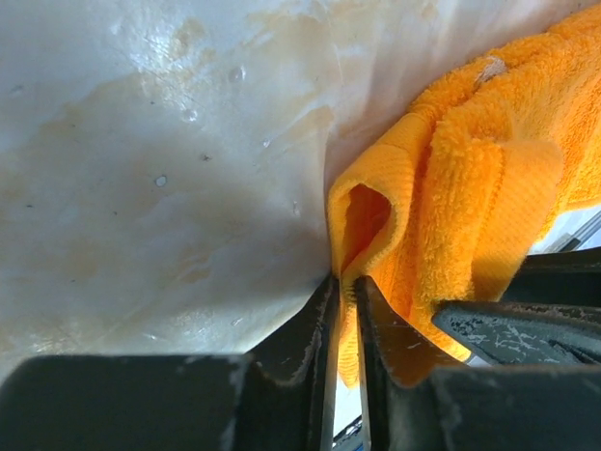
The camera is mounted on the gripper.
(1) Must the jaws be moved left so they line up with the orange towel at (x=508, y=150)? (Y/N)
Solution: N
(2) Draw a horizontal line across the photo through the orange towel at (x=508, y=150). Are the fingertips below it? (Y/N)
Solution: Y
